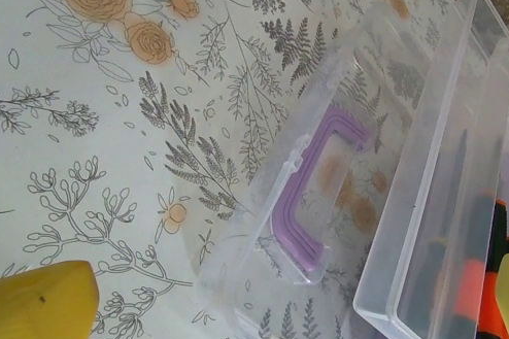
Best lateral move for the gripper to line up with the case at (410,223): right.
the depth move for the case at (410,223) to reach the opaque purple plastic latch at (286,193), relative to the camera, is farther
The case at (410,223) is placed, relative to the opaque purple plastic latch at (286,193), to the right in this shot.
